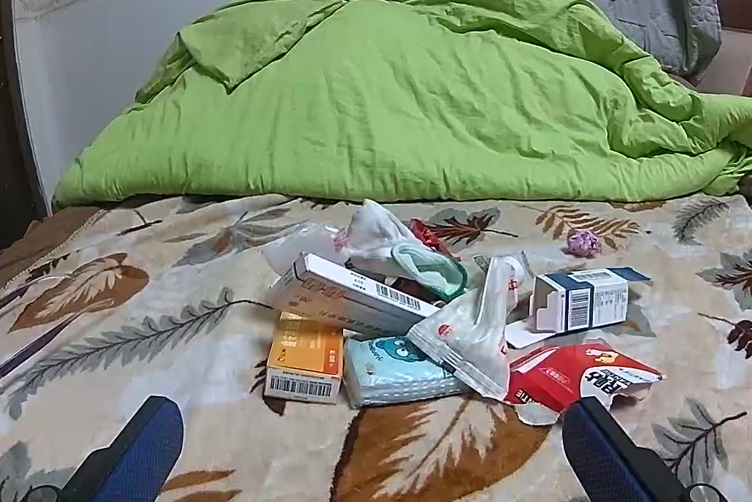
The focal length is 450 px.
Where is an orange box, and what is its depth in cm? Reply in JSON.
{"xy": [303, 361], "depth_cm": 27.1}
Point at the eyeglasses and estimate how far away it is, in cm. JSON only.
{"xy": [11, 328], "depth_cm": 34.0}
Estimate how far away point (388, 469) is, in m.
0.222
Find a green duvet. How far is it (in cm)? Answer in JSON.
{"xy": [413, 105], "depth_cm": 65.6}
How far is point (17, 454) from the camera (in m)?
0.209
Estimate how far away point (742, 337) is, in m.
0.288
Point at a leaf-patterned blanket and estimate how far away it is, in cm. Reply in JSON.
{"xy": [413, 485], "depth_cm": 21.2}
